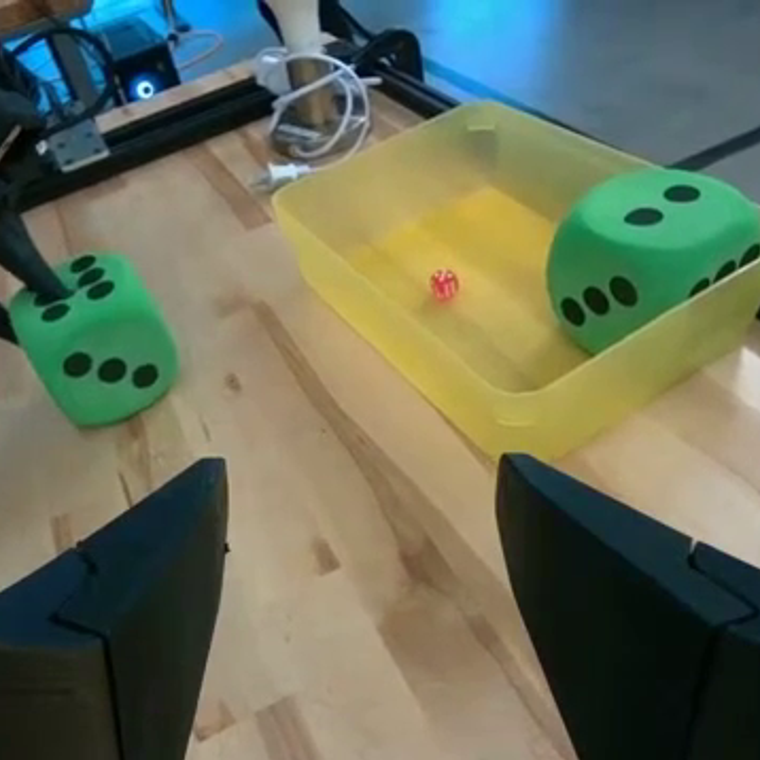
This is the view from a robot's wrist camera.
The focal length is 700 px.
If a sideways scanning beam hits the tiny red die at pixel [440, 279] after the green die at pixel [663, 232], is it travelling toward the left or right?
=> left
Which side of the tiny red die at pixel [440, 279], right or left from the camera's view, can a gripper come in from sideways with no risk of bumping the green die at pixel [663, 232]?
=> left
